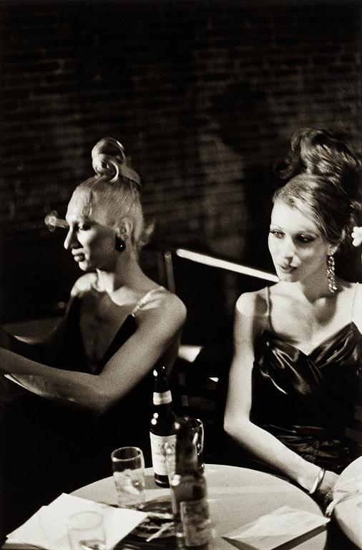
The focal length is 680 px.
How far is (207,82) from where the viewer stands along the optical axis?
95.3 inches

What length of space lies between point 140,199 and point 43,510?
1.12 meters

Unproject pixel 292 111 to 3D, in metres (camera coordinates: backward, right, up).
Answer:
(-2.39, 0.40, 0.58)

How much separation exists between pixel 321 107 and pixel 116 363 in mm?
1181

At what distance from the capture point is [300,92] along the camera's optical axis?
2412mm

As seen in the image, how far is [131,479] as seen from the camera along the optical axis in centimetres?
218

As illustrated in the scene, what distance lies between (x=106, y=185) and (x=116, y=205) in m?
0.08

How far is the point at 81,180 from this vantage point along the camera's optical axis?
2.47 m

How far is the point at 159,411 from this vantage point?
242cm

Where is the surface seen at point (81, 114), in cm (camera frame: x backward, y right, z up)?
(-242, -36, 57)

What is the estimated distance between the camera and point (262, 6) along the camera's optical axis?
2.38 meters

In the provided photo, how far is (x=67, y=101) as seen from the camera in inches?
94.8

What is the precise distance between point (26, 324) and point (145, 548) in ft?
3.18

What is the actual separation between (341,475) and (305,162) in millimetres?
1074

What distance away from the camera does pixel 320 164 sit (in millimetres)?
2262

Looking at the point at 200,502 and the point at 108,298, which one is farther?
the point at 108,298

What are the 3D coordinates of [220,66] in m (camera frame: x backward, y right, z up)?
(-2.41, 0.14, 0.74)

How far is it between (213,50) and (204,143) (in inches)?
12.8

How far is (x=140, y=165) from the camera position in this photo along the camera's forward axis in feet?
8.09

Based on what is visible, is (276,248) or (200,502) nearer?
(200,502)
